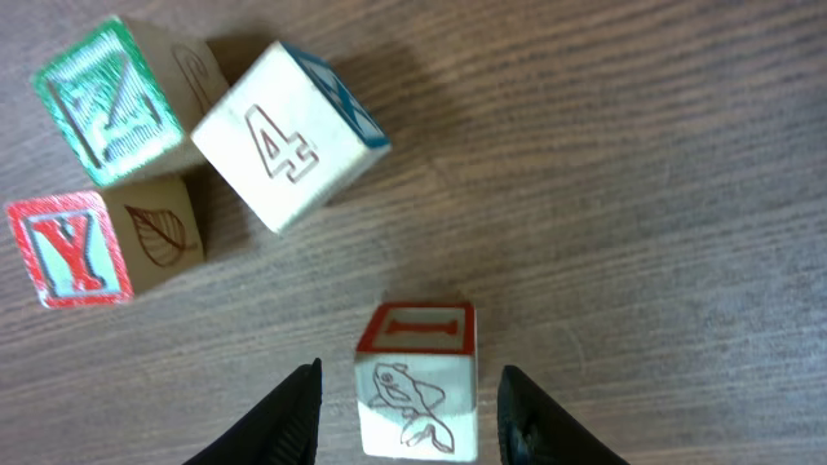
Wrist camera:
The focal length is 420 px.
Operator: How does the arm need to move the fingertips, in the gripper frame, to reach the green-print cube?
Robot: About 2.5 in left, 2.4 in up and 1.0 in forward.
Operator: Fingertips to the fish drawing: how far?
Robot: My estimate: 0.3 in.
